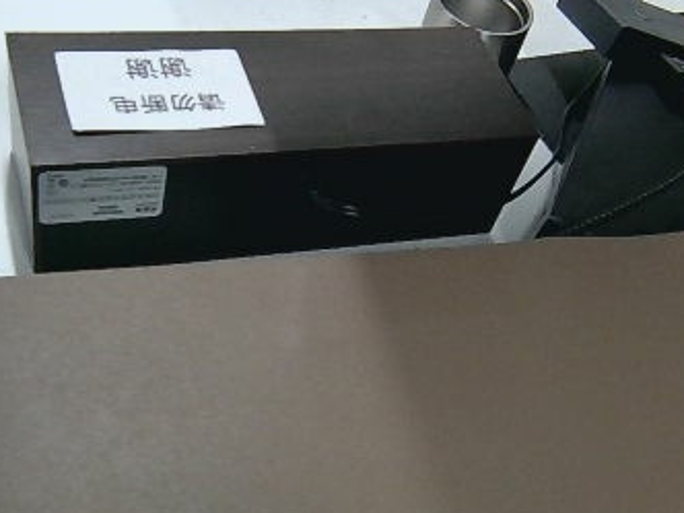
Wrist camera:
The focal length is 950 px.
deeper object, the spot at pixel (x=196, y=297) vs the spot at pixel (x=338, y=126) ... spot at pixel (x=338, y=126)
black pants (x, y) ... black pants not visible
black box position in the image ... (x=258, y=141)
